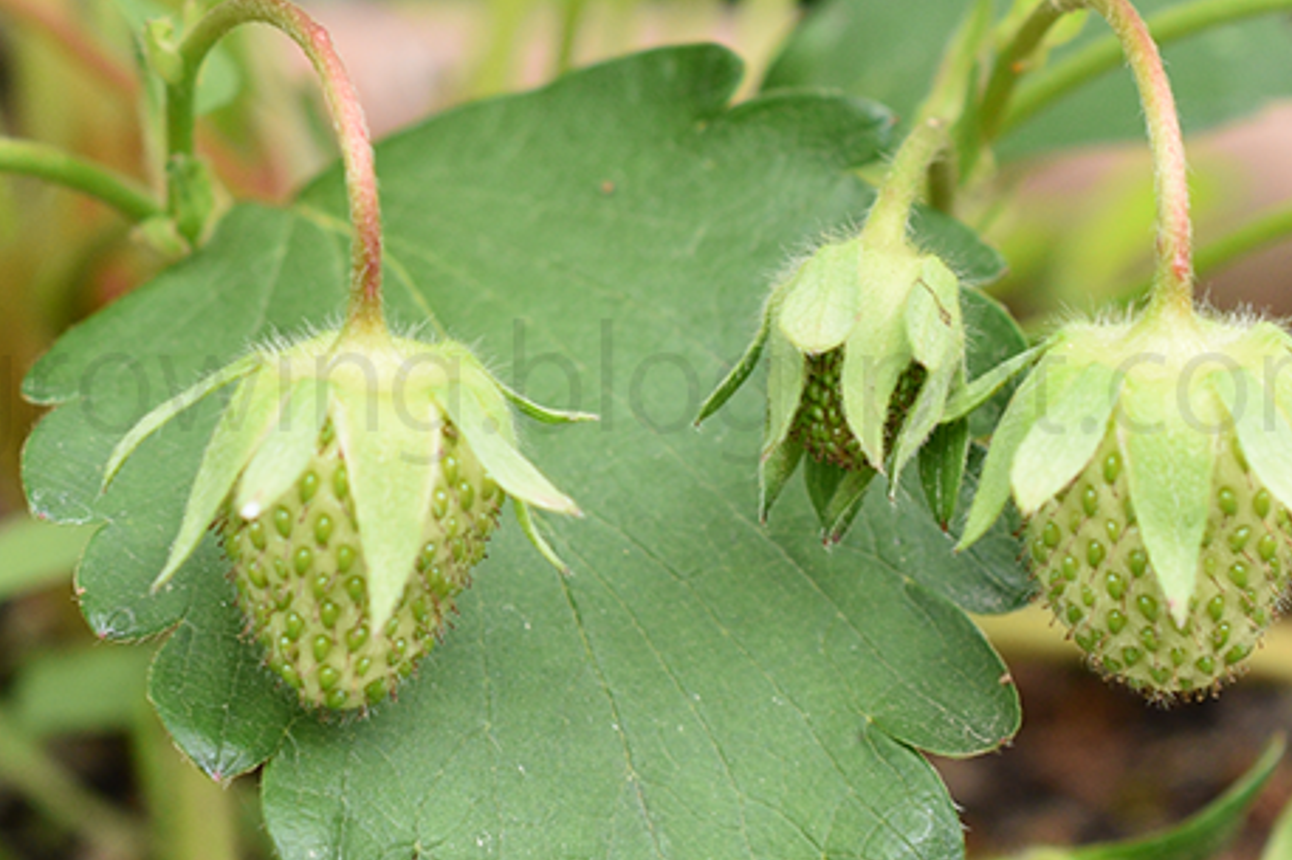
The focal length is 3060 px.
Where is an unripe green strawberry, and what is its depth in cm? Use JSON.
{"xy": [354, 500], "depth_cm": 17.1}
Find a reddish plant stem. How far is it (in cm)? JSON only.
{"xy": [337, 119], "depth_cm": 18.0}
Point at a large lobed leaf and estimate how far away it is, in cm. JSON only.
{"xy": [661, 627], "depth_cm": 18.5}
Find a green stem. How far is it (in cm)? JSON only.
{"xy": [1276, 1], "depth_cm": 19.0}
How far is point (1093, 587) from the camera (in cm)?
17.4
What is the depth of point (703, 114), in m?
0.207
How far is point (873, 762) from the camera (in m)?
0.181
